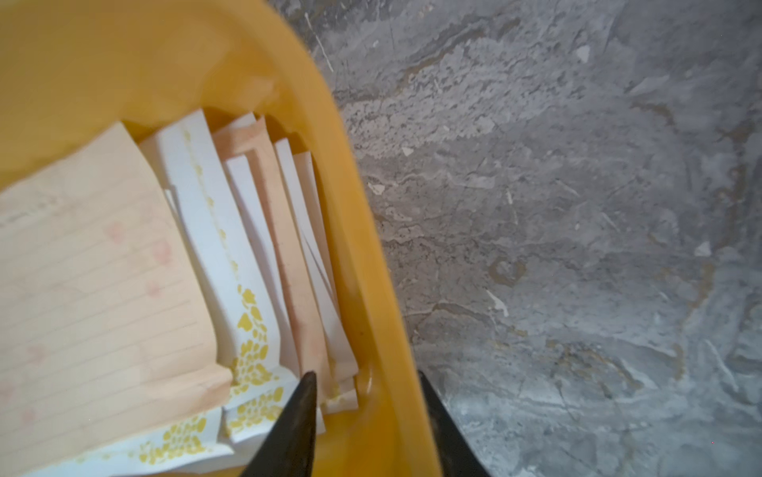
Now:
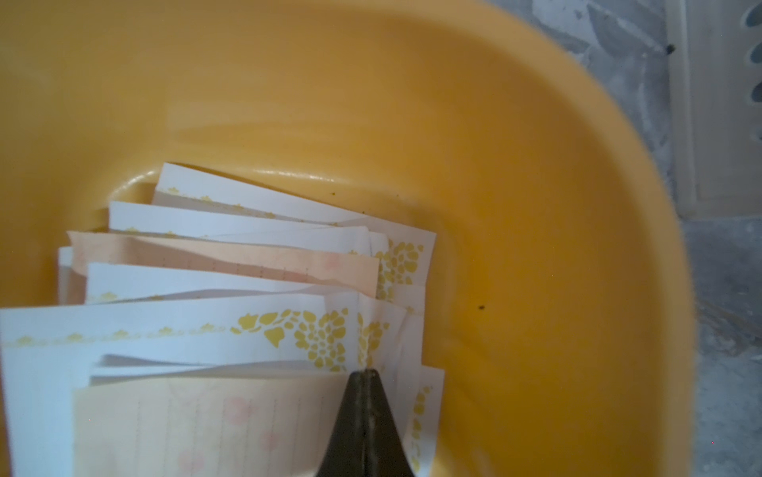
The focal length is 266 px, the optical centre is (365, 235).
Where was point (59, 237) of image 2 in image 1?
out of view
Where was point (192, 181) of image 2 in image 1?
out of view
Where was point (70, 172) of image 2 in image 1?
out of view
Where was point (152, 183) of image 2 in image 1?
out of view
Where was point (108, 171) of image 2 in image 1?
out of view
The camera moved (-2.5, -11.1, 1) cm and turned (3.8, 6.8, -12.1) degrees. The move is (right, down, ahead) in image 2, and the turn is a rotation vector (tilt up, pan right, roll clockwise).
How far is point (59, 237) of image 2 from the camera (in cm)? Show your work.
Match in image 1: out of view, so can't triangulate
Depth by eye ≈ 7.9 cm
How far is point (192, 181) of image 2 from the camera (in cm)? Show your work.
Match in image 1: out of view, so can't triangulate
Depth by eye ≈ 8.7 cm
